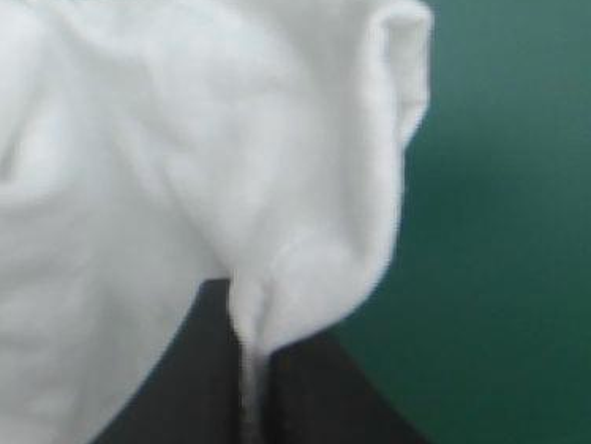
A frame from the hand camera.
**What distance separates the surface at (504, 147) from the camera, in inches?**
5.8 in.

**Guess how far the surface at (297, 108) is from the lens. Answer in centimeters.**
12.9 cm.

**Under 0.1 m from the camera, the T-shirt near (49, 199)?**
No.

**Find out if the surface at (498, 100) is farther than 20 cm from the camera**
No.

